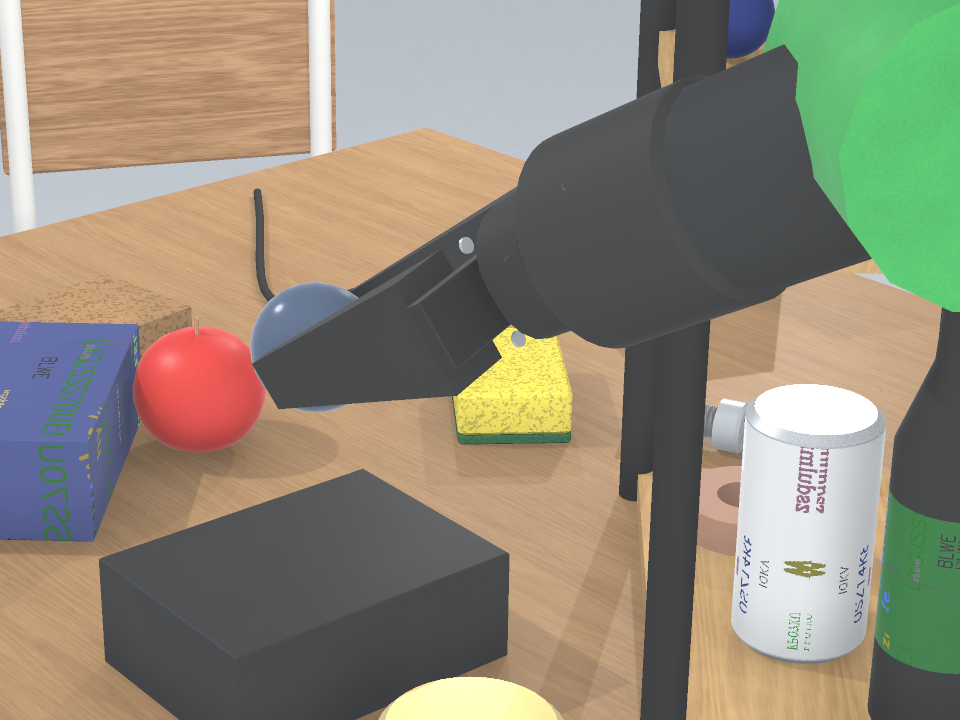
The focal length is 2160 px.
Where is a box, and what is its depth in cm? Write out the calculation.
Position in the image: (305, 606)
Edge pixels: (122, 674), (496, 547)
Span in the image = √((496 − 122)² + (674 − 547)²) = 395 px
Real span ≈ 19.3 cm
Depth = focal length × real span ÷ span in the image = 2160 × 19.3 ÷ 395 = 105.5 cm
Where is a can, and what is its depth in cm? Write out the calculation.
Position in the image: (807, 522)
Edge pixels: (797, 662), (818, 385)
Span in the image = √((818 − 797)² + (662 − 385)²) = 278 px
Real span ≈ 13.3 cm
Depth = focal length × real span ÷ span in the image = 2160 × 13.3 ÷ 278 = 103.3 cm
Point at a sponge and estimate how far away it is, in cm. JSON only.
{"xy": [517, 396], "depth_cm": 129.1}
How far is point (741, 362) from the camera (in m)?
1.422
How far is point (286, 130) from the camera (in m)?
2.752
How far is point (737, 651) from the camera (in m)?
1.051
